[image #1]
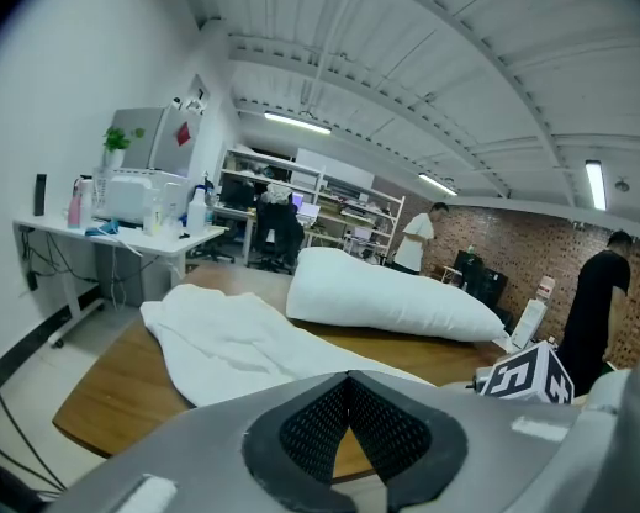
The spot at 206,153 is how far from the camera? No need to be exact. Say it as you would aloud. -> Two hundred fifty centimetres
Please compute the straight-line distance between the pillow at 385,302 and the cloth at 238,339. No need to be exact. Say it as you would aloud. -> Thirty-two centimetres
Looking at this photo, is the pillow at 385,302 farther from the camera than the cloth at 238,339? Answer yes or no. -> Yes
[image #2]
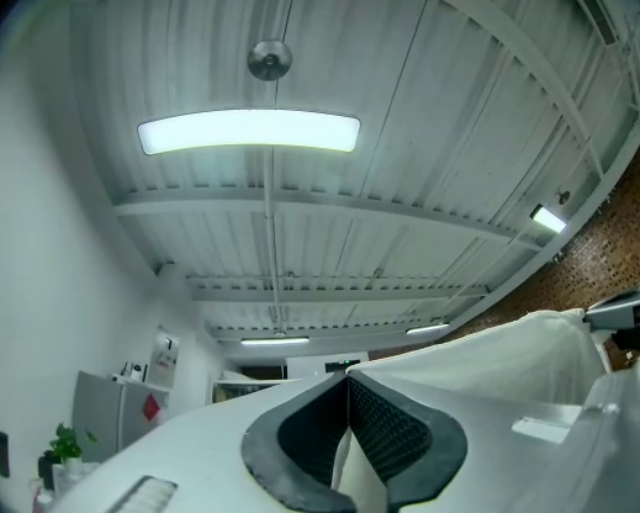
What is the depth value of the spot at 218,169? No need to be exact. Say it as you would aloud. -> One hundred thirty centimetres
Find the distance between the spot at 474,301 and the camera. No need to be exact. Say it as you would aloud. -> Three hundred forty centimetres
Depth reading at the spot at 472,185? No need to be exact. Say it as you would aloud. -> One hundred forty-six centimetres
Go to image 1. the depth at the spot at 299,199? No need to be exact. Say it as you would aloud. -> Three hundred twenty-seven centimetres
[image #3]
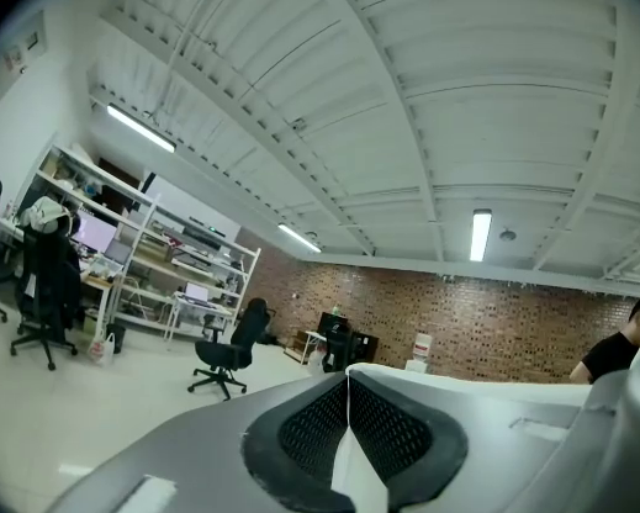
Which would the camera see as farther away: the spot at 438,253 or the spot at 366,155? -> The spot at 438,253
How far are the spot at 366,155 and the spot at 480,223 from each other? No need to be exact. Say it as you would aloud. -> One hundred thirty-nine centimetres
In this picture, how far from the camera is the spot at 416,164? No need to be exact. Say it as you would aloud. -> One hundred fifty-one centimetres
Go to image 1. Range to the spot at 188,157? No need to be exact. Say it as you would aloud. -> One hundred thirty-five centimetres
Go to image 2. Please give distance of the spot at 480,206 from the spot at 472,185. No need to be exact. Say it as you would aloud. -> Thirty-six centimetres
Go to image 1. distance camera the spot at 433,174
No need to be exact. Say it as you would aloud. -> Three hundred ninety-nine centimetres
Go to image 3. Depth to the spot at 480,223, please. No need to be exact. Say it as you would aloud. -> One hundred fifty-one centimetres
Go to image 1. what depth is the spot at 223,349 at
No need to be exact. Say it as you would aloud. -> Twenty-seven centimetres
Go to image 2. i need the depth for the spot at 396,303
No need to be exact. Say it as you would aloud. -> Three hundred twenty centimetres
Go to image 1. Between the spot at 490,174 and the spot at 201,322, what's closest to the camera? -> The spot at 201,322
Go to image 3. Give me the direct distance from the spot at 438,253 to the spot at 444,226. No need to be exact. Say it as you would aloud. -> Sixty-two centimetres
